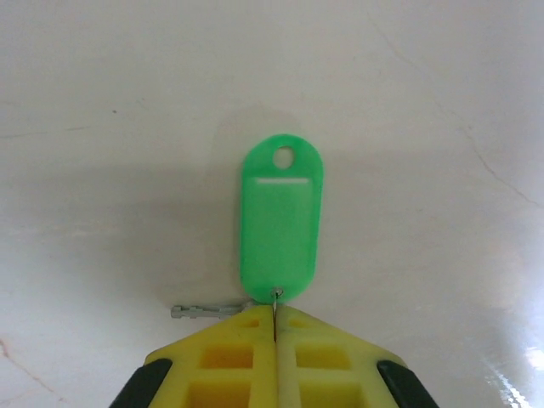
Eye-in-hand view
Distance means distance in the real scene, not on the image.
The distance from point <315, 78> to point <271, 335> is 6.2 centimetres.
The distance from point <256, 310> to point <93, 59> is 7.0 centimetres.
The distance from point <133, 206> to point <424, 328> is 11.1 centimetres.
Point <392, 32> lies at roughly 8.1 centimetres from the camera.
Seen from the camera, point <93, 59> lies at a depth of 7.2 centimetres.
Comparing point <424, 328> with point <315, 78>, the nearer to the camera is point <315, 78>.
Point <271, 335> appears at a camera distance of 7.4 centimetres.
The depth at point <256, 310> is 8.7 centimetres.
